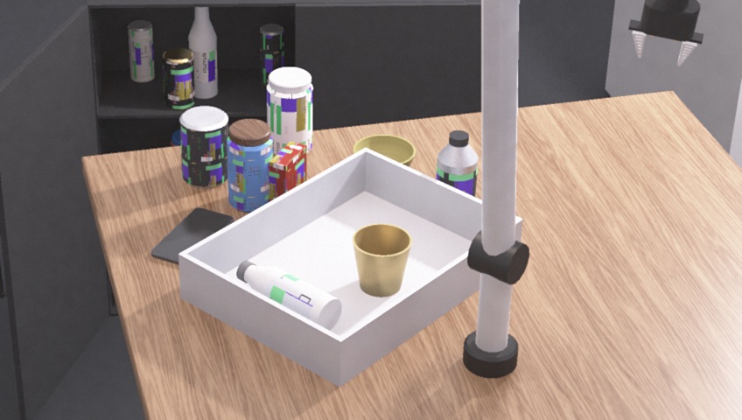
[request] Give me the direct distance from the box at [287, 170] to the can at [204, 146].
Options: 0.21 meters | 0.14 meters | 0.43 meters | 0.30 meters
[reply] 0.14 meters
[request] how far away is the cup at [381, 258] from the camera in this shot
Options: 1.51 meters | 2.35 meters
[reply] 2.35 meters
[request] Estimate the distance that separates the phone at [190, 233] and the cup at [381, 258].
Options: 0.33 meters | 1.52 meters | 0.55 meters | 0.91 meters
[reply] 0.33 meters
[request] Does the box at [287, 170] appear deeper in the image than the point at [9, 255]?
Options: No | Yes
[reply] No
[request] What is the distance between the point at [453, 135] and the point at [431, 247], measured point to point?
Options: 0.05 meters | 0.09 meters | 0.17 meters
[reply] 0.17 meters
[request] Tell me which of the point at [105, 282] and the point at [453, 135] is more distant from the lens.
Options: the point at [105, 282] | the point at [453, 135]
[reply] the point at [105, 282]
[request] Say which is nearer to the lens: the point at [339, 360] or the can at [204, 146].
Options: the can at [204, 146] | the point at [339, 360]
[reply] the point at [339, 360]
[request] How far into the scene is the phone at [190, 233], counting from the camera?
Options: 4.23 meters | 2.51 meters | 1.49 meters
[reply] 2.51 meters
